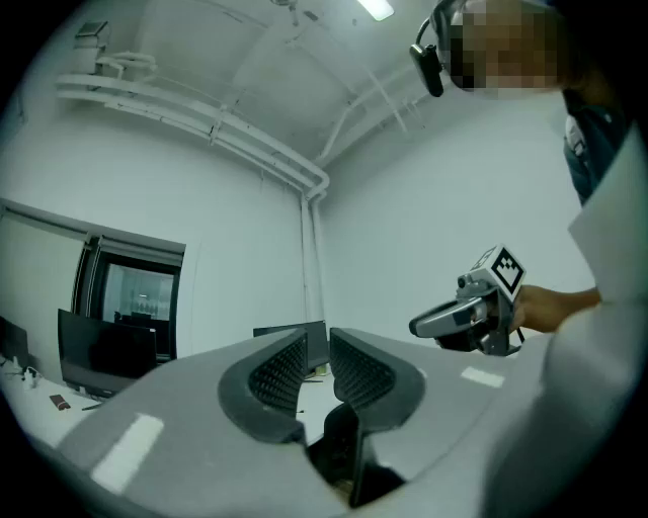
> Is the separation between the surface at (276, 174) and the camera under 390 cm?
yep
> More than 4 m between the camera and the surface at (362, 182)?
nope
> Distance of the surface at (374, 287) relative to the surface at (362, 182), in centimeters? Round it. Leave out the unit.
124
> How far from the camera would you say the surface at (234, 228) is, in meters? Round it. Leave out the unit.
1.20
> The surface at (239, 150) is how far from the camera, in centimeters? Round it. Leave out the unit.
124
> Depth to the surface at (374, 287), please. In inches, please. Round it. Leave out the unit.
54
